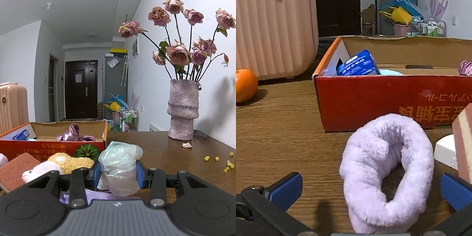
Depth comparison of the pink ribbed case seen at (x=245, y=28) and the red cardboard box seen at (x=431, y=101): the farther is the pink ribbed case.
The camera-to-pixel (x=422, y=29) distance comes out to one hundred eighty centimetres.
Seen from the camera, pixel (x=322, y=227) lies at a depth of fifteen centimetres.
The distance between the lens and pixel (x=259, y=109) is thirty-two centimetres.
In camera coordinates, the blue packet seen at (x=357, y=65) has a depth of twenty-eight centimetres.
